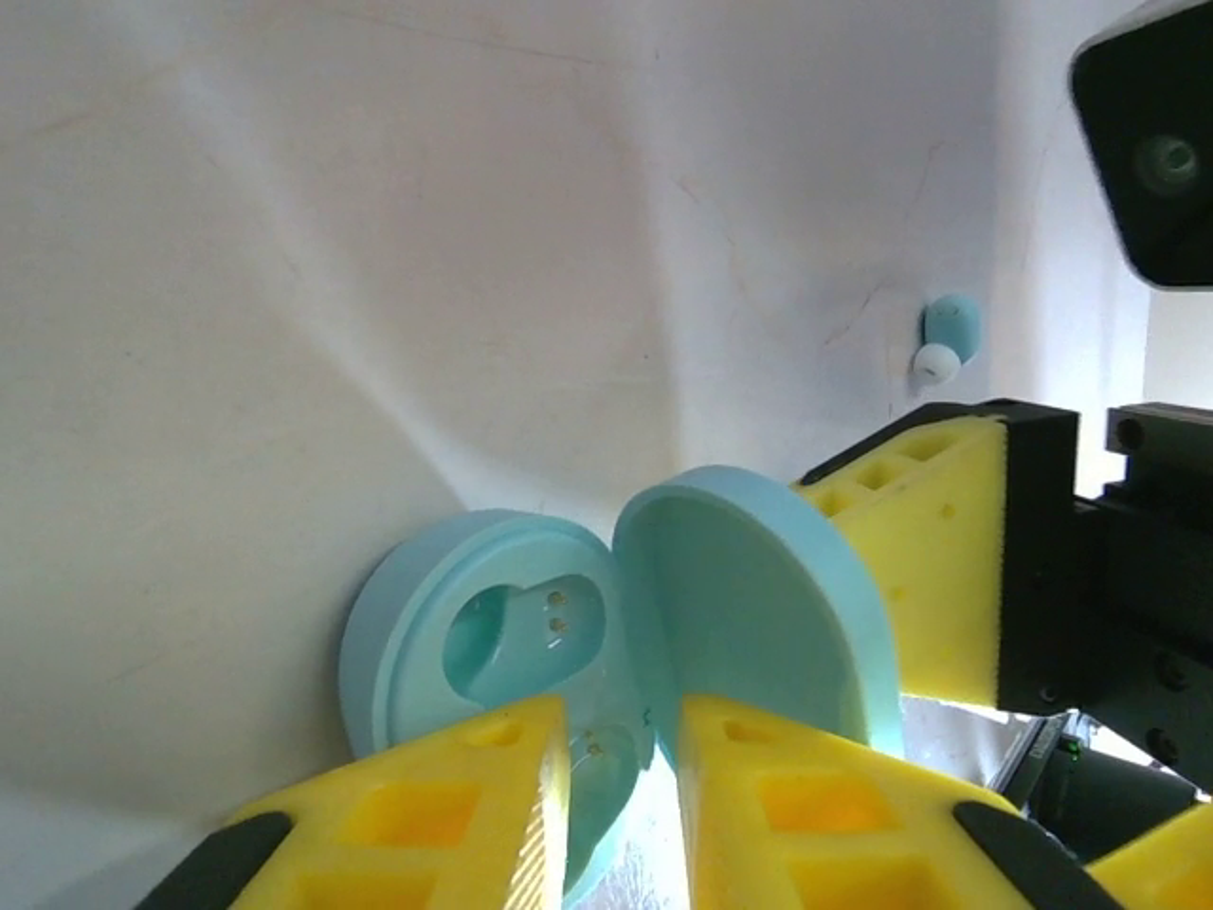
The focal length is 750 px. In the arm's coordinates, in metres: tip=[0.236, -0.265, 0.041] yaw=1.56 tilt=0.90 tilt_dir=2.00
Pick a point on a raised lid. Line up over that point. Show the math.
Raised lid: at (759, 607)
Where the gripper would land: (571, 712)
Gap right in the picture ≈ 0.010 m
Gap up in the picture ≈ 0.017 m
Picture right, in the arm's axes = (cos(yaw), sin(yaw)) = (cos(1.56), sin(1.56)) = (0.011, 1.000)
Picture up, in the arm's axes = (-sin(yaw), cos(yaw)) = (-1.000, 0.011)
Move = gap right × picture right + gap up × picture up = 0.010 × (0.011, 1.000) + 0.017 × (-1.000, 0.011) = (-0.017, 0.010) m
Target = tip + move = (0.236, -0.265) + (-0.017, 0.010) = (0.219, -0.255) m
Distance to move = √((-0.017)² + 0.010²) = 0.01972 m
Lined up to begin with (within 0.02 m)? 0.01972 < 0.02, so yes
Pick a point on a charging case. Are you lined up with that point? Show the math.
Charging case: at (493, 636)
Where the gripper would land: (571, 712)
Gap right in the picture ≈ -0.009 m
Gap up in the picture ≈ 0.012 m
Picture right, in the arm's axes = (cos(yaw), sin(yaw)) = (cos(1.56), sin(1.56)) = (0.011, 1.000)
Picture up, in the arm's axes = (-sin(yaw), cos(yaw)) = (-1.000, 0.011)
Move = gap right × picture right + gap up × picture up = -0.009 × (0.011, 1.000) + 0.012 × (-1.000, 0.011) = (-0.012, -0.009) m
Target = tip + move = (0.236, -0.265) + (-0.012, -0.009) = (0.224, -0.274) m
Distance to move = √((-0.012)² + (-0.009)²) = 0.015 m
Lined up (within 0.02 m)? 0.015 < 0.02, so yes
